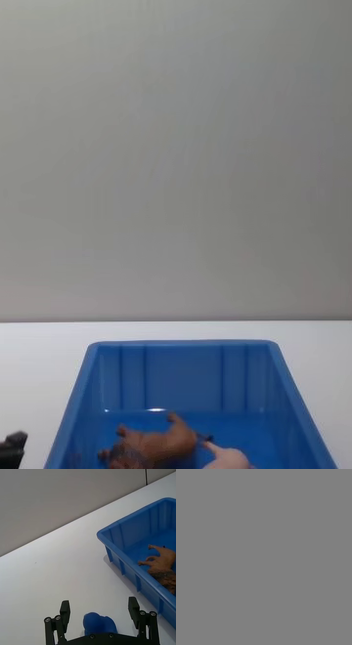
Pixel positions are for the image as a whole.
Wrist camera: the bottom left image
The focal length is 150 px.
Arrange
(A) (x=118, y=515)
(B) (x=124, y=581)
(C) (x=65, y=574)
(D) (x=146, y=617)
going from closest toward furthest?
(D) (x=146, y=617), (B) (x=124, y=581), (C) (x=65, y=574), (A) (x=118, y=515)

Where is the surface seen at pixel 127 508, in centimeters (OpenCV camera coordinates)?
(12.8, -15.8, 46.3)

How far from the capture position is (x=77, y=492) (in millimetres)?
481

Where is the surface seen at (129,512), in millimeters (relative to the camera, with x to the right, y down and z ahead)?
(128, -137, 439)

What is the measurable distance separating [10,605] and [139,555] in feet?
0.920

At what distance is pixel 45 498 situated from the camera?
453 millimetres

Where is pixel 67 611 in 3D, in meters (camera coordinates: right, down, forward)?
(-0.023, 0.062, 0.167)

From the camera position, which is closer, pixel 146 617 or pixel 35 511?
pixel 146 617

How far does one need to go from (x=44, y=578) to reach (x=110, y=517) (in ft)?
0.880

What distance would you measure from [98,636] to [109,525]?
0.199 metres

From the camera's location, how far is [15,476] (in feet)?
1.295

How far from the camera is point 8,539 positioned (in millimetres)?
470

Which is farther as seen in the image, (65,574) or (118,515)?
(118,515)

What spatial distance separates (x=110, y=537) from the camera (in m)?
0.277

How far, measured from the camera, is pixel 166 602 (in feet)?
0.481

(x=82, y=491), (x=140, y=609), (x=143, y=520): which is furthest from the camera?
(x=82, y=491)

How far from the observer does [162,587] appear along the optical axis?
0.155 m

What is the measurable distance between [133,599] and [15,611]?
233 millimetres

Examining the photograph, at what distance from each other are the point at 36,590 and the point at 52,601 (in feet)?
0.193

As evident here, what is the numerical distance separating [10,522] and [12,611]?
0.922 feet

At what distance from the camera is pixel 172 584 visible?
0.665 ft

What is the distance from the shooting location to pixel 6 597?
1.056 ft

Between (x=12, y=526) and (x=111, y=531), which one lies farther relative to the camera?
(x=12, y=526)
